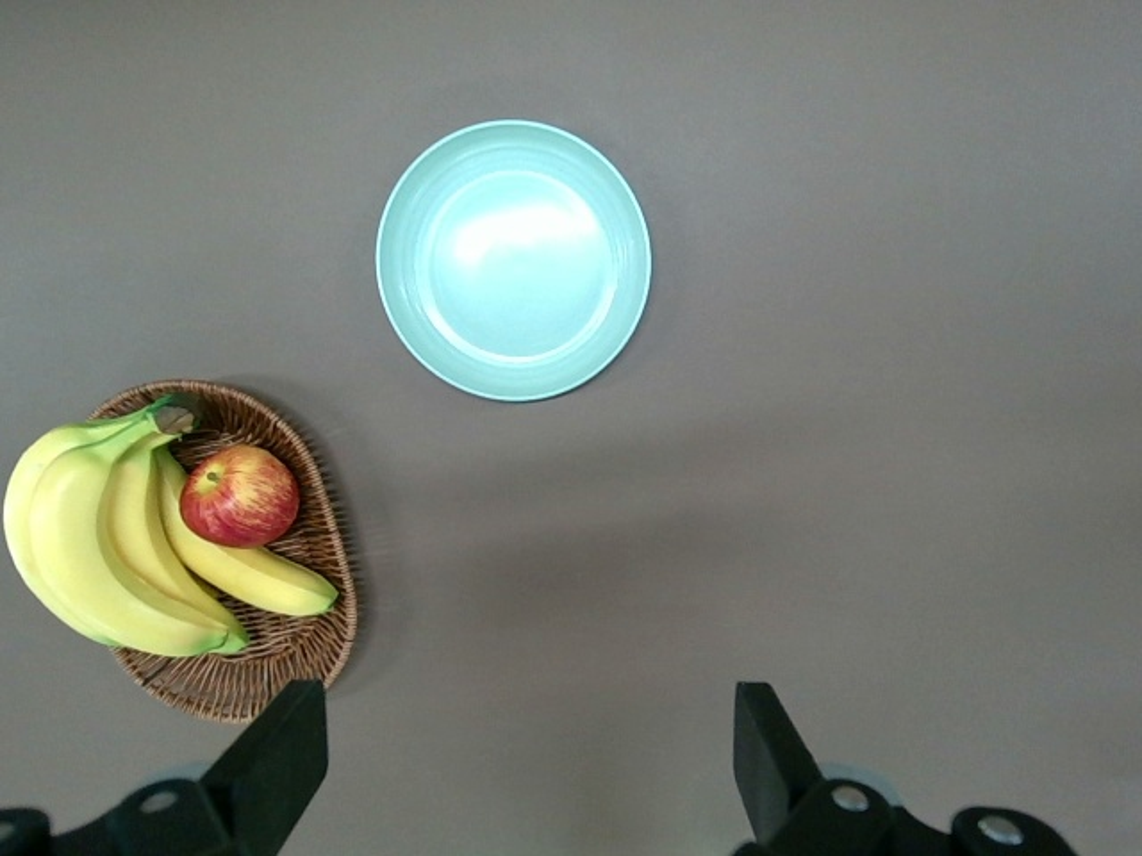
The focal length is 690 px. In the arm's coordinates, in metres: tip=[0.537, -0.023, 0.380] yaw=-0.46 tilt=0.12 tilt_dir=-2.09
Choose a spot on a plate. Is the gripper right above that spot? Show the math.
Plate: at (513, 241)
Spot straight below the gripper: (566, 414)
Error right in the image: about -0.036 m
Error up in the image: about 0.131 m
Image right, in the arm's axes = (cos(yaw), sin(yaw)) = (cos(-0.46), sin(-0.46)) = (0.896, -0.444)
Image up, in the arm's axes = (-sin(yaw), cos(yaw)) = (0.444, 0.896)
Move = error right * image right + error up * image up = -0.036 * (0.896, -0.444) + 0.131 * (0.444, 0.896) = (0.026, 0.133) m
Goal = tip + move = (0.537, -0.023) + (0.026, 0.133) = (0.563, 0.110) m
Distance to move = sqrt(0.026^2 + 0.133^2) = 0.136 m
Lined up (within 0.02 m)? 0.136 >= 0.02, so no
